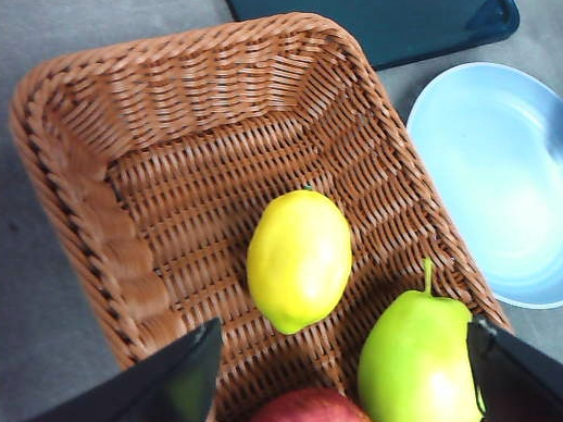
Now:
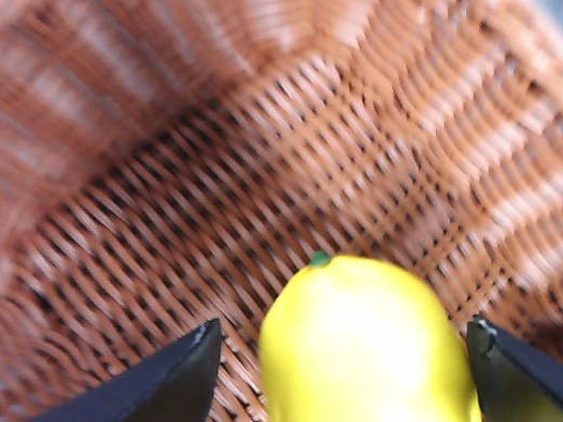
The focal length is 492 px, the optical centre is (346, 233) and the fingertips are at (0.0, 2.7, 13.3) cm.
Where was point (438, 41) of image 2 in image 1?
[358, 125]
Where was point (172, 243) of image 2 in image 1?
[200, 186]
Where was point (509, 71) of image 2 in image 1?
[386, 143]
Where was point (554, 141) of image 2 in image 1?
[400, 179]
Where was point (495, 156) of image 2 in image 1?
[374, 184]
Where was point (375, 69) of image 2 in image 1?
[324, 132]
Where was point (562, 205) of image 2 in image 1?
[399, 213]
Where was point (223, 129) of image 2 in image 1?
[240, 138]
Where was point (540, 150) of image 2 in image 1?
[394, 184]
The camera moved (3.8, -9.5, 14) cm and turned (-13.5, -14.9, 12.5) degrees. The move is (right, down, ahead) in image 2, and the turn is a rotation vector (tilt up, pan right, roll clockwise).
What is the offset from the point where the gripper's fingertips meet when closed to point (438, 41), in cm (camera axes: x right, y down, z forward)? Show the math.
Match in image 1: (358, 125)
Lens distortion: small
Corrected for the turn = (358, 125) rotated by (13.5, 14.9, -12.5) degrees = (455, -27)
Disparity in y = -27 - 41 = -68 px
Pixels from centre = -27 - 233 = -260 px
Depth = (focal length * move down - pixels from centre * move ahead) / disparity = (492 * (-9.5) - (-260) * 14) / (-68) = (-4674 - (-3640)) / (-68) = -1034 / (-68) = 15.2 cm
Right of the camera = (x - centre x) * depth / focal length = (438 - 346) * 15.2 / 492 = 2.8 cm
Down from the camera = (y - centre y) * depth / focal length = (41 - 233) * 15.2 / 492 = -5.9 cm
From the fingertips = (right, down, depth) - fingertips = (2.8, -5.9, 15.2) - (0.0, 2.7, 13.3) = (2.8, -8.6, 1.9) cm
Between the fingers? no
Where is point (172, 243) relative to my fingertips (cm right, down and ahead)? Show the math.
Match in image 1: (200, 186)
Lens distortion: small
Corrected for the turn = (200, 186) rotated by (13.5, 14.9, -12.5) degrees = (309, 89)
Disparity in y = 89 - 243 = -154 px
Pixels from centre = 89 - 233 = -144 px
Depth = (focal length * move down - pixels from centre * move ahead) / disparity = (492 * (-9.5) - (-144) * 14) / (-154) = (-4674 - (-2016)) / (-154) = -2658 / (-154) = 17.3 cm
Right of the camera = (x - centre x) * depth / focal length = (172 - 346) * 17.3 / 492 = -6.1 cm
Down from the camera = (y - centre y) * depth / focal length = (243 - 233) * 17.3 / 492 = 0.4 cm
From the fingertips = (right, down, depth) - fingertips = (-6.1, 0.4, 17.3) - (0.0, 2.7, 13.3) = (-6.1, -2.3, 4.0) cm
Between the fingers? no
